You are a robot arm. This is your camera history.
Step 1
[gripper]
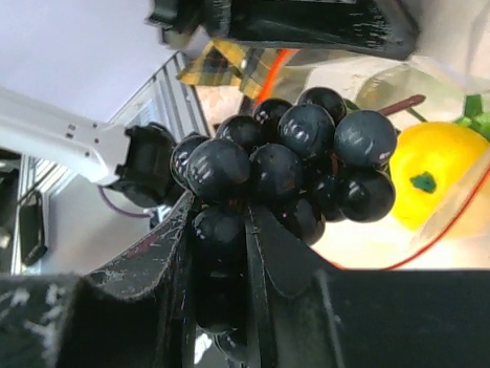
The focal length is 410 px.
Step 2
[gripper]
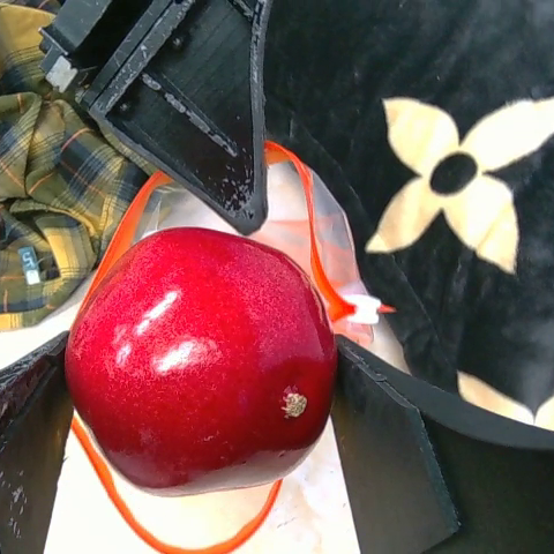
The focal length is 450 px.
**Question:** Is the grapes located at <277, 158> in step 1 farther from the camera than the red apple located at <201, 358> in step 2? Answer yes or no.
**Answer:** yes

